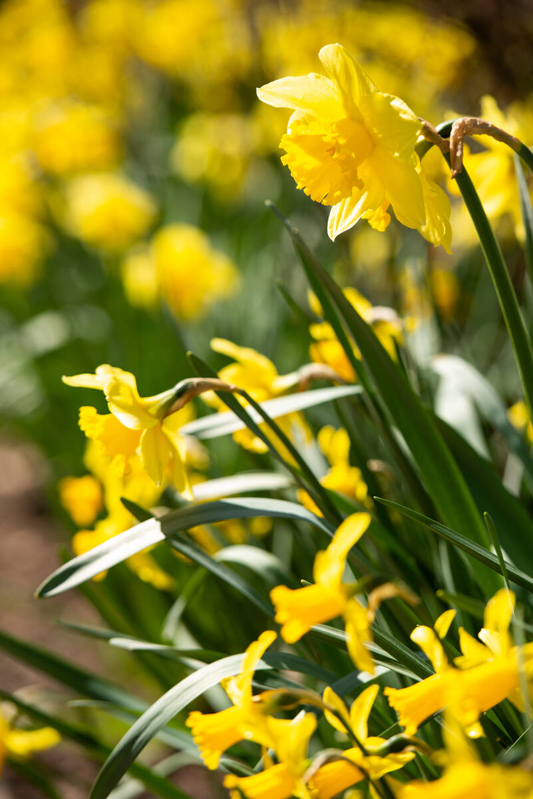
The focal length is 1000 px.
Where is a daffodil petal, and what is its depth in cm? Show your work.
Location: (304, 95)
Opposite edges: (257, 88), (340, 100)
Apparent size = sqrt((340 - 257)**2 + (100 - 88)**2) = 84 px
True size ~ 3.3 cm
Distance = focal length * true size / apparent size = 1000 * 3.3 / 84 = 39.3 cm
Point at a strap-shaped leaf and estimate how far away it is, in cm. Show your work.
Location: (403, 408)
Opposite edges: (279, 214), (482, 540)
Apparent size = sqrt((482 - 279)**2 + (540 - 214)**2) = 384 px
True size ~ 17.1 cm
Distance = focal length * true size / apparent size = 1000 * 17.1 / 384 = 44.5 cm
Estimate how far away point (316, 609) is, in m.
0.330
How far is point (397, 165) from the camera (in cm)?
38.2
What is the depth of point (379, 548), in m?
0.471
